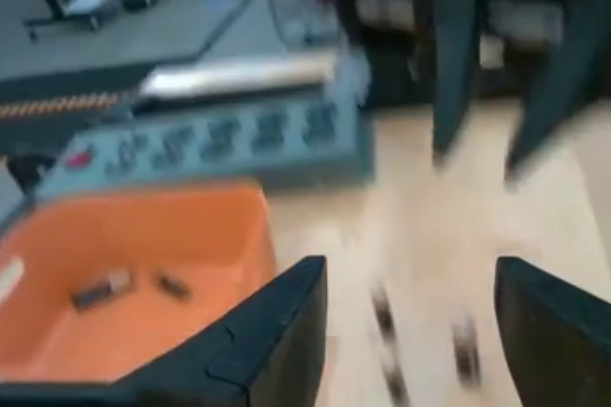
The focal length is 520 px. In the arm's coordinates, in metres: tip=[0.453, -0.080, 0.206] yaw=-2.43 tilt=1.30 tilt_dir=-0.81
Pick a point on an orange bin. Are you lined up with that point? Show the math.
Orange bin: pixel (13, 330)
Where the gripper would land if lowered vertically: below the image
Offset right in the image ≈ -0.301 m
Offset up in the image ≈ 0.166 m
Image right, in the arm's axes = (cos(yaw), sin(yaw)) = (cos(-2.43), sin(-2.43)) = (-0.757, -0.653)
Image up, in the arm's axes = (-sin(yaw), cos(yaw)) = (0.653, -0.757)
Move = offset right × image right + offset up × image up = -0.301 × (-0.757, -0.653) + 0.166 × (0.653, -0.757) = (0.336, 0.071) m
Target = tip + move = (0.453, -0.080) + (0.336, 0.071) = (0.789, -0.009) m
Length of the move = √(0.336² + 0.071²) = 0.343 m
Lined up (within 0.02 m)? 0.343 ≥ 0.02, so no
